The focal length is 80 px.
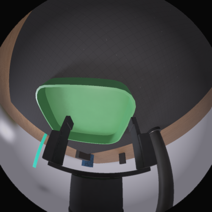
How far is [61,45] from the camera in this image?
124 millimetres

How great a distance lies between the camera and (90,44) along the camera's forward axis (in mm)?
132

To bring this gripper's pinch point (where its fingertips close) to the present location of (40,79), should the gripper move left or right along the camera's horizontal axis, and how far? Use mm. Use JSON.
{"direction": "left", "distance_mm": 214}

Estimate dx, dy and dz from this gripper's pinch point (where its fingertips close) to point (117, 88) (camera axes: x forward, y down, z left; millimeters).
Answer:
(23, -64, -35)

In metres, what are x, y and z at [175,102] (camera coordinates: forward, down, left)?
(0.233, -0.016, -0.312)

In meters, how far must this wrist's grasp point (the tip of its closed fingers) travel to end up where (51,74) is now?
0.203

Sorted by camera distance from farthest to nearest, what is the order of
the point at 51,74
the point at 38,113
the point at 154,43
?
the point at 38,113, the point at 51,74, the point at 154,43

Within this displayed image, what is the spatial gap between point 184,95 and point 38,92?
1.857ft

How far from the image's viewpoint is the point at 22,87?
182 mm

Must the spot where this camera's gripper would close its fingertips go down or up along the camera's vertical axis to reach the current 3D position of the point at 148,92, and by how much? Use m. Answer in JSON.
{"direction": "up", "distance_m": 0.070}

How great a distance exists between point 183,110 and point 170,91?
0.761ft

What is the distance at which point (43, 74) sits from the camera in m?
0.167

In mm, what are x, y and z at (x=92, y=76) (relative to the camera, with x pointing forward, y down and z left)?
(186, -77, 36)

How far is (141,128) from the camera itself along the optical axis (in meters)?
0.336

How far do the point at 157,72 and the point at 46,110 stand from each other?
401mm

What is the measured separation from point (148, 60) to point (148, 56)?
0.51 inches

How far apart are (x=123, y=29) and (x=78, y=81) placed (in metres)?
0.168

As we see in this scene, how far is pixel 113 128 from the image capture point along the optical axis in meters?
0.326

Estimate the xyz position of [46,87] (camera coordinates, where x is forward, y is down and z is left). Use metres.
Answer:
(0.196, -0.062, 0.205)

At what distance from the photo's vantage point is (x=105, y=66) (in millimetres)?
170

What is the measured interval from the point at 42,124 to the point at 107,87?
47.1 centimetres

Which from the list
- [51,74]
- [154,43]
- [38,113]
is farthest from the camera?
[38,113]

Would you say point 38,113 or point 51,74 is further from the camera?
point 38,113

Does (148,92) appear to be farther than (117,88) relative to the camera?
Yes

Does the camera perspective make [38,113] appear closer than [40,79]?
No

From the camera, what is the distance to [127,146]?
1.992 meters

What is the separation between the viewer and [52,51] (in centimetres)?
12.9
